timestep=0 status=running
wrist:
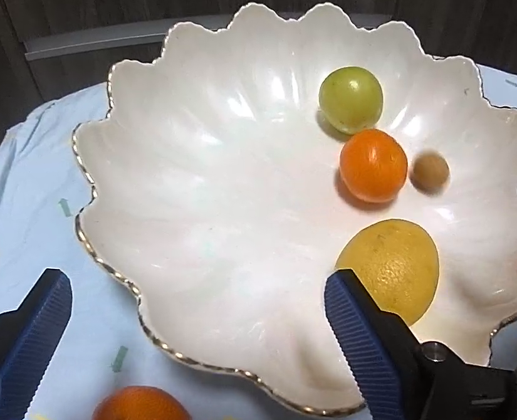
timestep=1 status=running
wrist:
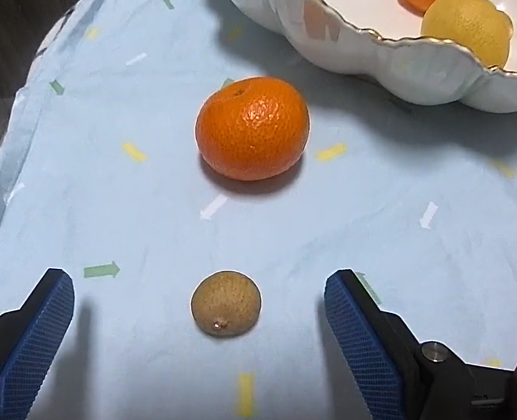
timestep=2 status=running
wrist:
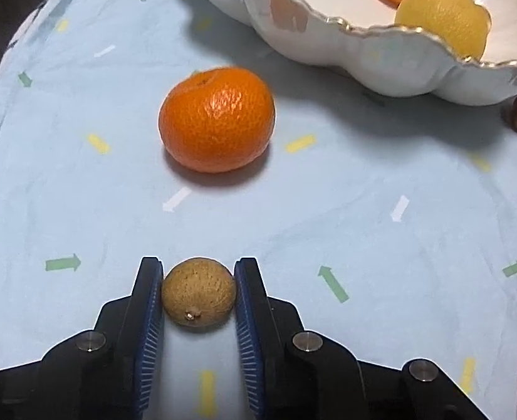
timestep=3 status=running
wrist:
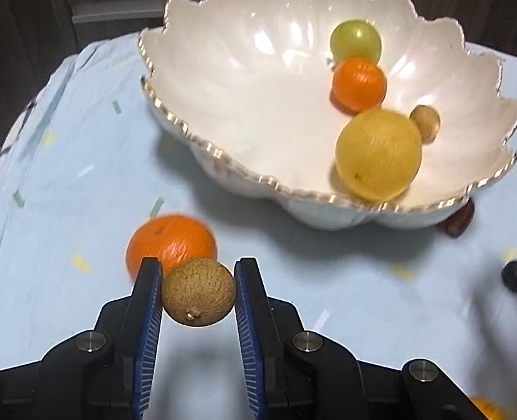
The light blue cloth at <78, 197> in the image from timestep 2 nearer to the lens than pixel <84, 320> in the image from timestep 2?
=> no
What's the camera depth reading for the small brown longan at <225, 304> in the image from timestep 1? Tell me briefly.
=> Estimated at 121 mm.
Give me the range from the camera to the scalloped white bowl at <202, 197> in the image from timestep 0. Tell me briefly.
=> I'd say 247 mm.
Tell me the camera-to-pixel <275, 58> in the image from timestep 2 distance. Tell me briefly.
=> The camera is 205 mm from pixel <275, 58> in the image from timestep 2.
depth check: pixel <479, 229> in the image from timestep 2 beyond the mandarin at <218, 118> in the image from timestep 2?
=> yes
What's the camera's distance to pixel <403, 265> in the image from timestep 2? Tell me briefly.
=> Close to 147 mm.
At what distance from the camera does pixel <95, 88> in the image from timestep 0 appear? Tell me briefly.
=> 316 mm, roughly.
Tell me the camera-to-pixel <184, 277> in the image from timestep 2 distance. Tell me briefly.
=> 112 mm from the camera.
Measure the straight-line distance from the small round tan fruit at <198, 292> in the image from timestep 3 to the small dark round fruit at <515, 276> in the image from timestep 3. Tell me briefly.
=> Around 219 mm, point to point.
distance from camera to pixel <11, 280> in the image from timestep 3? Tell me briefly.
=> It's about 192 mm away.
